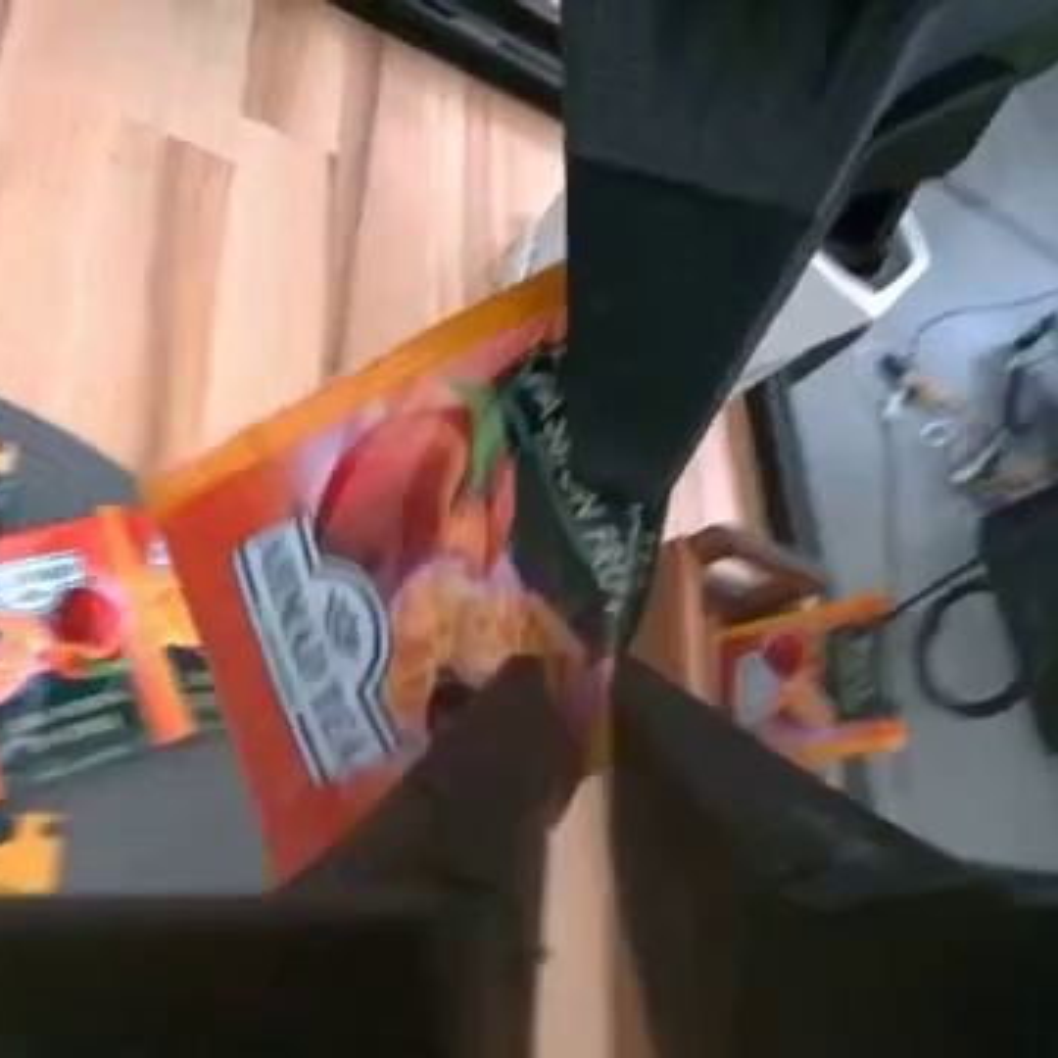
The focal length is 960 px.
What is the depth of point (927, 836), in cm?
174.2
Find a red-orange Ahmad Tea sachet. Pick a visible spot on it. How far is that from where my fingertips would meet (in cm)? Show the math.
Where the fingertips would meet: at (581, 697), depth ~ 10.9 cm
Red-orange Ahmad Tea sachet: at (48, 692), depth ~ 27.0 cm
Forward = object depth - fingertip depth = 27.0 - 10.9 = 16.1 cm
Right of the fingertips ~ -13.6 cm
Down from the fingertips ~ 2.6 cm
Straight-line distance = sqrt(forward**2 + right**2 + down**2) = sqrt(16.1**2 + (-13.6)**2 + 2.6**2) = 21.2 cm
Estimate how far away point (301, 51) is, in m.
0.447
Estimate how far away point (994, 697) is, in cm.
186.1
